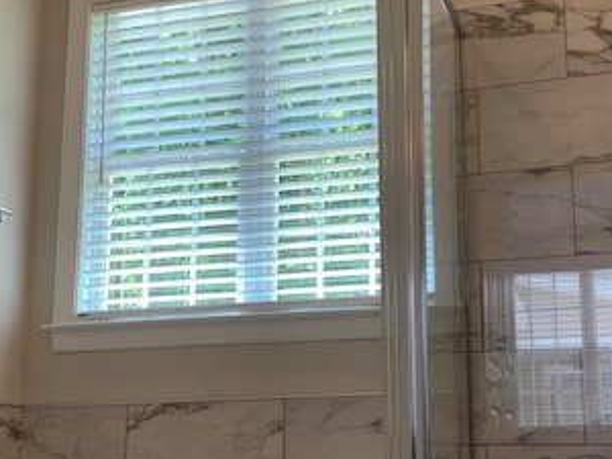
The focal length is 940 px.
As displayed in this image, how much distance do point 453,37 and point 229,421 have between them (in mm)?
1430

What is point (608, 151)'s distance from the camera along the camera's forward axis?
9.62 ft

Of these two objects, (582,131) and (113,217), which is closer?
(582,131)

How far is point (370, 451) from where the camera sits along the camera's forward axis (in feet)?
9.62

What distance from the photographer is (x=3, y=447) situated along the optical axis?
3274mm

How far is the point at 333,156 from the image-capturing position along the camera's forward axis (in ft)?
10.8

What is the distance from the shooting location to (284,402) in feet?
10.0

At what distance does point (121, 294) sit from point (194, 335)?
355mm

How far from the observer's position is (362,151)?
326 centimetres

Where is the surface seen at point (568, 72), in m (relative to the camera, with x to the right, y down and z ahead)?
(0.84, -0.50, 3.03)

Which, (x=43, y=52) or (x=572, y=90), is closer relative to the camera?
(x=572, y=90)

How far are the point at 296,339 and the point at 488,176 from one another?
0.82 meters

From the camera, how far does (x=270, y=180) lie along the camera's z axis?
336 centimetres

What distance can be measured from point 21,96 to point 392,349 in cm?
207

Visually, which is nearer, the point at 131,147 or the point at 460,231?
the point at 460,231

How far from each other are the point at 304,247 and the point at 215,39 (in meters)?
0.89

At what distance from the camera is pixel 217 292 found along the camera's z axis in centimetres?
331

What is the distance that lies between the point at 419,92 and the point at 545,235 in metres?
0.77

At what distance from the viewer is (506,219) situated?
2.97 metres

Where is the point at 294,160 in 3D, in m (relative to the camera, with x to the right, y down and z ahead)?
(-0.04, -0.24, 3.35)

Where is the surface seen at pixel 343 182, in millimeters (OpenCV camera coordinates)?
(131, -159, 3266)
